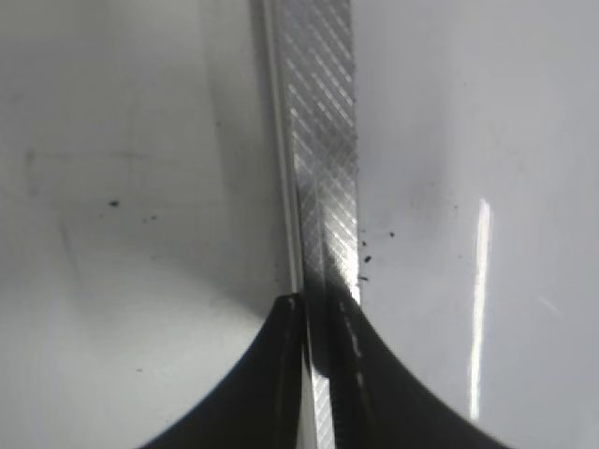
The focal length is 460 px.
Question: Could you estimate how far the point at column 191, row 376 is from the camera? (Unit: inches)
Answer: I'd say 4.9in.

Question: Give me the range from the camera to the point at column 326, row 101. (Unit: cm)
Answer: The depth is 9.9cm.

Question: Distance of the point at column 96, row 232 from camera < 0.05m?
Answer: No.

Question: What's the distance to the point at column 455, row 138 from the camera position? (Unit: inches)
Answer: Somewhere near 4.5in.

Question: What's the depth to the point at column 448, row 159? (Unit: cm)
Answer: 11.7cm or so.

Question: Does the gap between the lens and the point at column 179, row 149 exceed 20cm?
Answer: No.

